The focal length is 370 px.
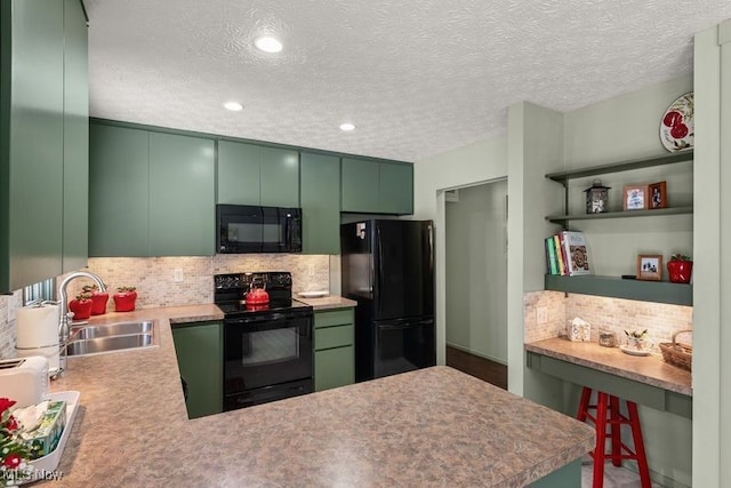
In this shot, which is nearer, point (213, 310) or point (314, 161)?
point (213, 310)

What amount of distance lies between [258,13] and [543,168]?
6.62ft

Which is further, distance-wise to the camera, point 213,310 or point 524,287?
point 213,310

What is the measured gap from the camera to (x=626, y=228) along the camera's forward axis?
2375 millimetres

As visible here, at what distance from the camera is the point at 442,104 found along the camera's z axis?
2482mm

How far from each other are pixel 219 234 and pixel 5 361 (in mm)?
1948

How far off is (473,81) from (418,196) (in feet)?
6.66

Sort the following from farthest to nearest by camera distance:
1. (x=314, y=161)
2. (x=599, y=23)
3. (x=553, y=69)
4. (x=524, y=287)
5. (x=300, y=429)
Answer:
(x=314, y=161) > (x=524, y=287) > (x=553, y=69) > (x=599, y=23) > (x=300, y=429)

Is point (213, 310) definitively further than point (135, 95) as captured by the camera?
Yes

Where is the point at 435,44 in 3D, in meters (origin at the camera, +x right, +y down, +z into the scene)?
(0.33, -0.93, 1.73)

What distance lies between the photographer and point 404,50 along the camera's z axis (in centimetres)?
179

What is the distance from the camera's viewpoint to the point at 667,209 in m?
1.97

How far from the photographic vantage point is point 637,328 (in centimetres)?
236

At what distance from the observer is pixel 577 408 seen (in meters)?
2.72

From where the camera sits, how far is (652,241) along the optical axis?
2244 millimetres

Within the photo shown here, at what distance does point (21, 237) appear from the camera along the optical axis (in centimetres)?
75

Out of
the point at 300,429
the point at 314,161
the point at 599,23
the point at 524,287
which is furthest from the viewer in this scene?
the point at 314,161

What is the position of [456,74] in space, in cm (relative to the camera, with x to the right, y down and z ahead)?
(50, -93, 204)

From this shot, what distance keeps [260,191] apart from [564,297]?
2614 millimetres

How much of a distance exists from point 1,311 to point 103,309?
4.44 feet

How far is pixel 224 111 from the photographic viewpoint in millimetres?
2611

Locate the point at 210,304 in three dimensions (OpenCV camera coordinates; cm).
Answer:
(-137, 54, 332)

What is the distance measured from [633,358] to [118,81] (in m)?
3.38
